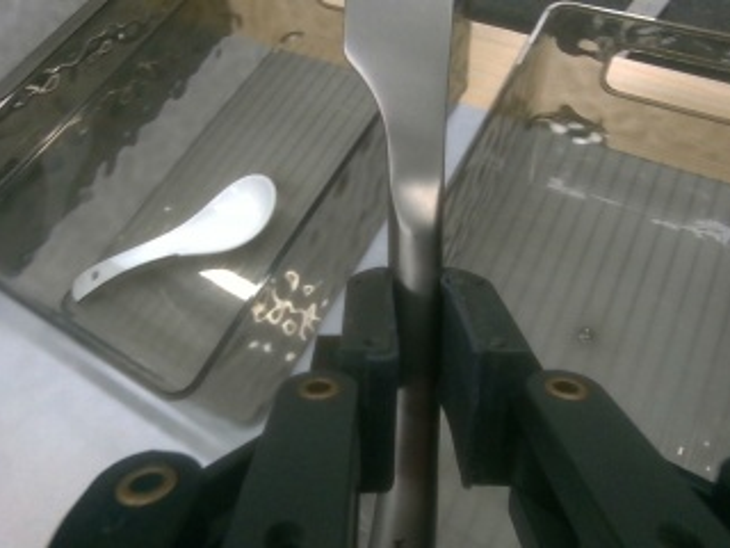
> So how far away from us is the spot at (539,270) in this picture (inches)? Answer in a sentence.
The range from the camera to the spot at (539,270) is 10.4 inches.
> Tell me the distance from the viewpoint to the spot at (550,144). (in inches) Answer in a sentence.
Looking through the camera, the spot at (550,144) is about 11.7 inches away.
> Distance from the spot at (149,387) to the spot at (696,439) (inches)? Answer in a sentence.
The distance separating the spot at (696,439) and the spot at (149,387) is roughly 10.6 inches.
> Give me the depth of the spot at (496,407). (in inches) Answer in a sentence.
The spot at (496,407) lies at roughly 2.8 inches from the camera.
> I want to know how far the spot at (149,387) is from the camera. (in inches) Answer in a sentence.
The spot at (149,387) has a depth from the camera of 10.5 inches.
> i need the depth for the spot at (696,439)
(in inches) Answer in a sentence.
In camera coordinates, the spot at (696,439) has a depth of 8.6 inches.
> depth from camera for the spot at (42,441)
(in inches) Answer in a sentence.
The z-distance from the camera to the spot at (42,441) is 10.3 inches.
